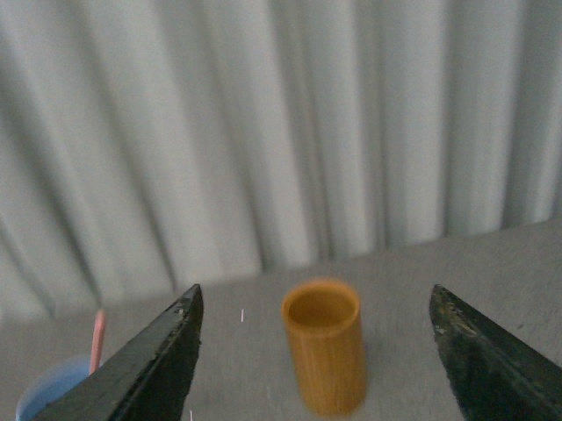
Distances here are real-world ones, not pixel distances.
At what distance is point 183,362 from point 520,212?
78.6 cm

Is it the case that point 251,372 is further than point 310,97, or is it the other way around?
point 310,97

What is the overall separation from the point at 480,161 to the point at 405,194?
0.469ft

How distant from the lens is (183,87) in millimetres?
514

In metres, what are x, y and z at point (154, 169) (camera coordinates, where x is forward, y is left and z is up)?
(0.591, 0.214, 0.076)

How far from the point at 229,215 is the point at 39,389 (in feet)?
1.149

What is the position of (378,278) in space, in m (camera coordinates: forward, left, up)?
(0.595, -0.165, -0.109)

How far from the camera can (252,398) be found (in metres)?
0.424

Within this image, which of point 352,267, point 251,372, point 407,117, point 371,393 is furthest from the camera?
point 352,267

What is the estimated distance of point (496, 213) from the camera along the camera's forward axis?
0.659 metres

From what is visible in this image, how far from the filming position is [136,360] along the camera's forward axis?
0.070m

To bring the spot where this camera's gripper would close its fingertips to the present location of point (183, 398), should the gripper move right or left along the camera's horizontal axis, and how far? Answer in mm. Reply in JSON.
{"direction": "left", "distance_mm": 32}

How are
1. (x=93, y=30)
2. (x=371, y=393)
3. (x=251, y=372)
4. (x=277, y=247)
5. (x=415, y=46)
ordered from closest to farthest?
1. (x=371, y=393)
2. (x=251, y=372)
3. (x=93, y=30)
4. (x=415, y=46)
5. (x=277, y=247)

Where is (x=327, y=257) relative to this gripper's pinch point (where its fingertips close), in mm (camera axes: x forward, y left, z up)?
(617, -88, -65)

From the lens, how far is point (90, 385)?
0.209 feet

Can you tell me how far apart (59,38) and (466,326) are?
594 millimetres

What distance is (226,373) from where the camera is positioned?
0.466 metres

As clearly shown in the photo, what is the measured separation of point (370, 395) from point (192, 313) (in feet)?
1.264

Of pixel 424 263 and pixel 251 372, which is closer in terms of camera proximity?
pixel 251 372

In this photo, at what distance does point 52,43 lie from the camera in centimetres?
47.6

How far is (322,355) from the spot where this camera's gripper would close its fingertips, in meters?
0.266

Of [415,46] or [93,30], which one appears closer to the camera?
[93,30]

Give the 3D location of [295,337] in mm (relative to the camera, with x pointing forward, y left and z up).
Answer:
(344, -14, -121)

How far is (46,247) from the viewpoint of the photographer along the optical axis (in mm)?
593

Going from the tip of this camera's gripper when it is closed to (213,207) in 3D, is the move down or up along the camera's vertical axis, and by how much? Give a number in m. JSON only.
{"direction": "up", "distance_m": 0.035}

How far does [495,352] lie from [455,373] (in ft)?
0.057

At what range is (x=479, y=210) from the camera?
0.667 m
